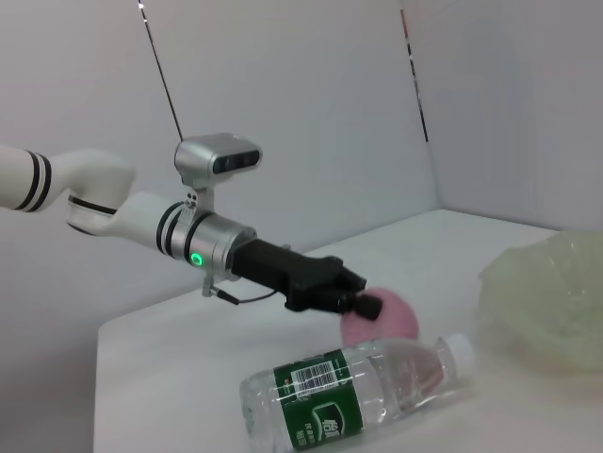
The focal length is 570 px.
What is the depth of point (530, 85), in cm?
71.7
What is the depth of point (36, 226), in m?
0.829
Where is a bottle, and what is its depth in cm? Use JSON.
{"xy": [304, 405], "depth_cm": 40.0}
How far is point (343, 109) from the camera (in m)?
0.945
